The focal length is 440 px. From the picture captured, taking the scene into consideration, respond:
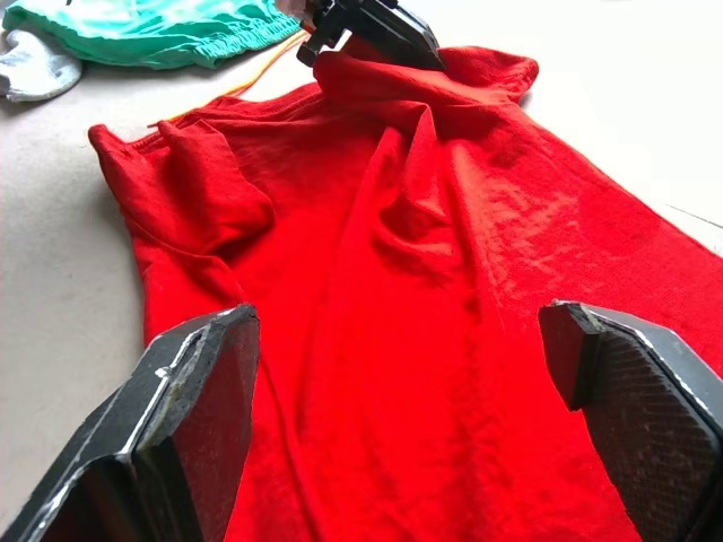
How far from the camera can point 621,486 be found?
0.08 metres

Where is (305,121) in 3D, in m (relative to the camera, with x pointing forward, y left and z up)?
(0.304, 0.038, 0.101)

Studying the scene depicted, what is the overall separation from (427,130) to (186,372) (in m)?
0.23

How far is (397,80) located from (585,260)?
0.522 ft

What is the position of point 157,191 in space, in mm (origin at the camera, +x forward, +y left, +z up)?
(262, 121, 46)

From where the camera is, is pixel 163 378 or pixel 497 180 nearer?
pixel 163 378

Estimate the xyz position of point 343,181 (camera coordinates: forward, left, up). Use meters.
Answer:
(0.262, 0.010, 0.051)

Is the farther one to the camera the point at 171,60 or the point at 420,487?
the point at 171,60

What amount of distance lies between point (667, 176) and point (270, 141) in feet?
0.77

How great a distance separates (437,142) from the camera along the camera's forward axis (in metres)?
0.28

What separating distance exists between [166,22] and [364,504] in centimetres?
46.8

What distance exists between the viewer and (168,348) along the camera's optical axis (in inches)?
2.84

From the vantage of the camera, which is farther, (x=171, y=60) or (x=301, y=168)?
(x=171, y=60)

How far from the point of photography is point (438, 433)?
16.1cm

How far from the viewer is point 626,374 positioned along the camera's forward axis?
7.2 cm

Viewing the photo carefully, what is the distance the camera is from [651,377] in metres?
0.07

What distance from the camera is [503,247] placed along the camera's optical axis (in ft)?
0.70

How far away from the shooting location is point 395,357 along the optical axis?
185 millimetres

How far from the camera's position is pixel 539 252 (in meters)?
0.21

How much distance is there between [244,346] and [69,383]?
0.551ft

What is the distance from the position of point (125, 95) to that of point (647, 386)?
439mm

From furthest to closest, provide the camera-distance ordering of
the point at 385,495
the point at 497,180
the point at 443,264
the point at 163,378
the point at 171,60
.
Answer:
the point at 171,60
the point at 497,180
the point at 443,264
the point at 385,495
the point at 163,378

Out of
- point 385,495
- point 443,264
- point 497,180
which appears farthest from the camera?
point 497,180
